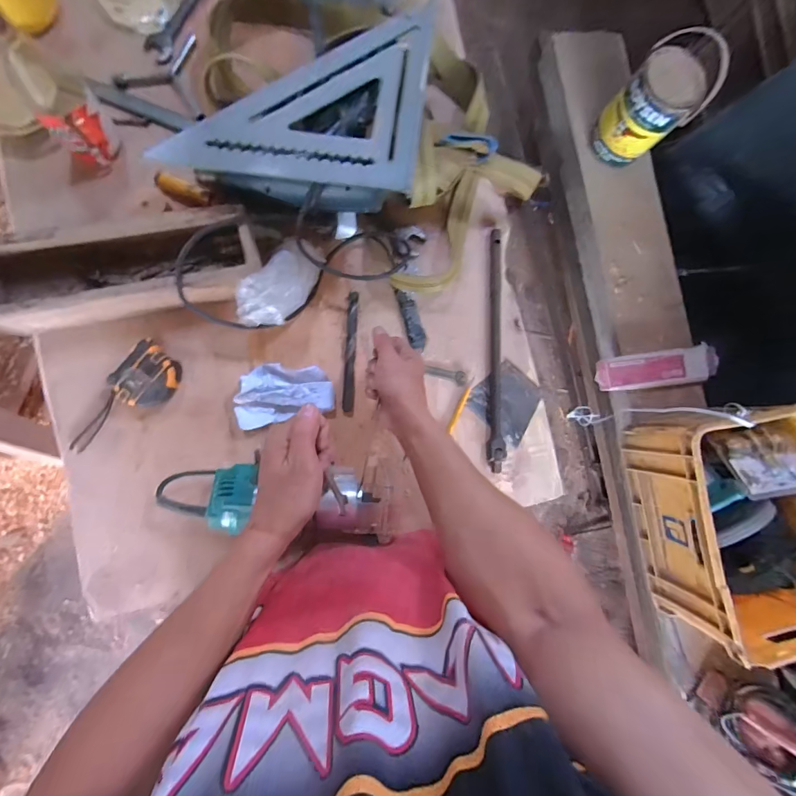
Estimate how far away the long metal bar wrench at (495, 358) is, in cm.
59.7
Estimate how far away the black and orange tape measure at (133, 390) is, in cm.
50.4
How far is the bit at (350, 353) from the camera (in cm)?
56.6
